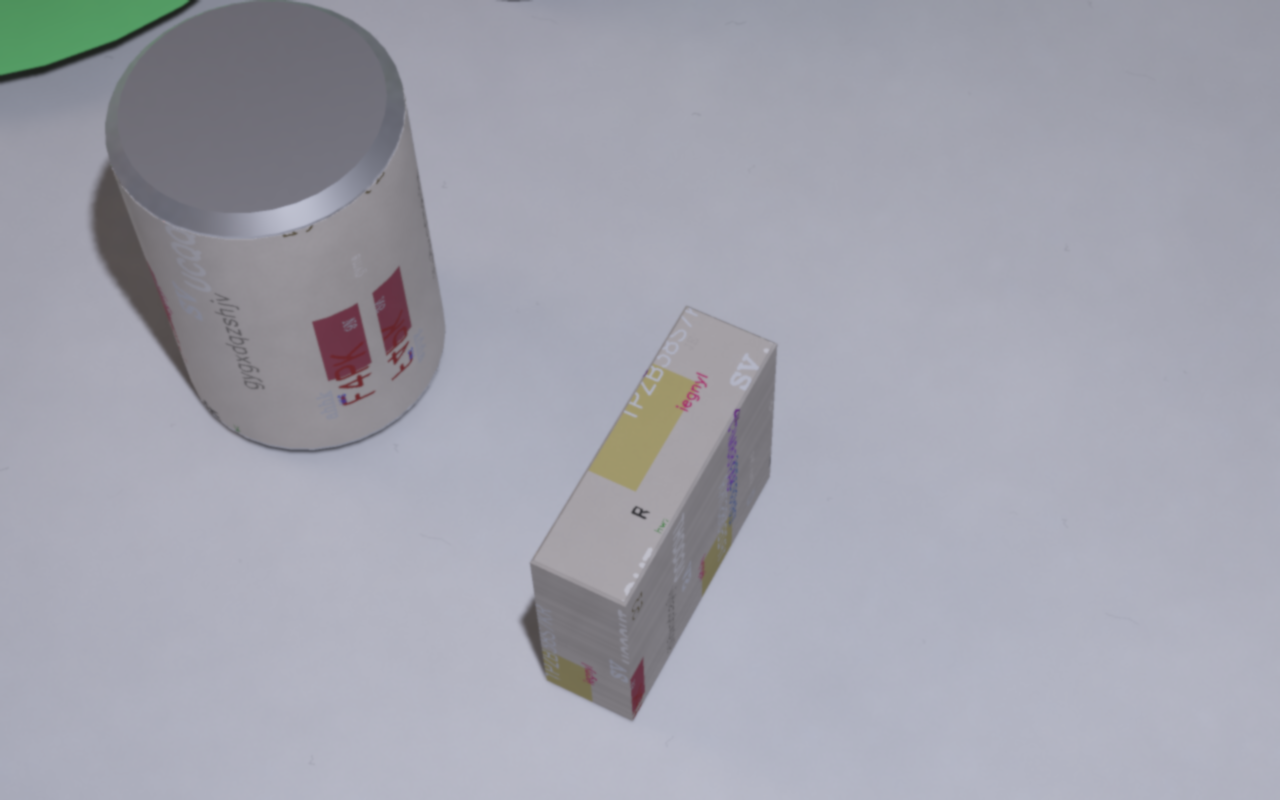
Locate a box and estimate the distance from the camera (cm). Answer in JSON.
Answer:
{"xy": [656, 512], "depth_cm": 53.0}

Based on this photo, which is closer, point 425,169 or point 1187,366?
point 1187,366

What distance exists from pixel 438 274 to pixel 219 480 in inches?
3.51

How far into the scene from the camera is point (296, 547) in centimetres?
60.6

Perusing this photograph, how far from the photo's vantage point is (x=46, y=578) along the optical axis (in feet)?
1.977

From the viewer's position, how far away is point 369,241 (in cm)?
55.2

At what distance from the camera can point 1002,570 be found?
1.959 feet

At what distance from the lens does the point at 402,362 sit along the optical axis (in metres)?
0.603

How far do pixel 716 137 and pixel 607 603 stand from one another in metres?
0.202

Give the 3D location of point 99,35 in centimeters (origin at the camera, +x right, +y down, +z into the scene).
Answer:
(-16.6, -11.2, 68.2)

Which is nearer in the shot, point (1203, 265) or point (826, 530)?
point (826, 530)

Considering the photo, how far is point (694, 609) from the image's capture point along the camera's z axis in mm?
591

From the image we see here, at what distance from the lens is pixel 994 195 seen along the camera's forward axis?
661mm

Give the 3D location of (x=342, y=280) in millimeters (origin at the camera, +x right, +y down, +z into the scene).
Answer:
(-74, -30, 556)

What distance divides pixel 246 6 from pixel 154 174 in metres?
0.055

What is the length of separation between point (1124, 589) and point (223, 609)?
0.241m

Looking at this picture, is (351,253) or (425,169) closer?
(351,253)

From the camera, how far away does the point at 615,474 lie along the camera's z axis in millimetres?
535
